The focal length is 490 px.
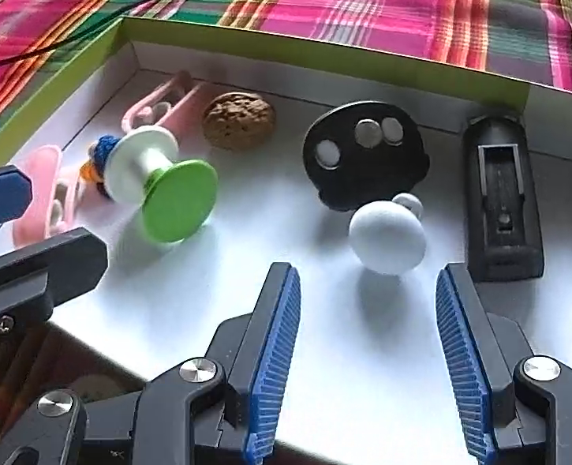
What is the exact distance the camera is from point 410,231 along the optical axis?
146mm

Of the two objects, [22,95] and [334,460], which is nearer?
[334,460]

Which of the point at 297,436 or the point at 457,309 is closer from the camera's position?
the point at 457,309

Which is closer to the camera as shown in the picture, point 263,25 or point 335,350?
point 335,350

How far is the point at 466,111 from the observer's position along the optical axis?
18.1cm

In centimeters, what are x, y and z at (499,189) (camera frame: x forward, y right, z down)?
(15.1, 7.1, -1.3)

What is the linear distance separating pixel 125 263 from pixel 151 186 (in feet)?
0.125

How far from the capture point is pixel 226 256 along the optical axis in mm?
177

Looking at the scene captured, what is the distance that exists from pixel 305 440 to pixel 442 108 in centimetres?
13.5

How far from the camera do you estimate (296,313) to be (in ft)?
0.381

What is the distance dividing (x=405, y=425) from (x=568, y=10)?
10.55 inches

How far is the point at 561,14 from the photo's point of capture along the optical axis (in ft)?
0.798

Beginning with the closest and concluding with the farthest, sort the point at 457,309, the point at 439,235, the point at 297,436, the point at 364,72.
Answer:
the point at 457,309, the point at 297,436, the point at 439,235, the point at 364,72

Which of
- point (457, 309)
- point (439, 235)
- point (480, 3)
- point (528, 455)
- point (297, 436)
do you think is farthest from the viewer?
point (480, 3)

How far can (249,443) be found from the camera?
0.248ft

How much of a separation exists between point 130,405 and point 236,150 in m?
0.139

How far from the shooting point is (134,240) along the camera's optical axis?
0.610 ft

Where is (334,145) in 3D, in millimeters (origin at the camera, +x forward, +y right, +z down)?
(173, 17, -31)

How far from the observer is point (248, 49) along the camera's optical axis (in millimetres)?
207

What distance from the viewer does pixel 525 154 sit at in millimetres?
156

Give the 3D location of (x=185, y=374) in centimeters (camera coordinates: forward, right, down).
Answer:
(8.5, -1.9, 2.6)

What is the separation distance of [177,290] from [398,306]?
76 mm

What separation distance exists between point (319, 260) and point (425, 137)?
0.071 meters
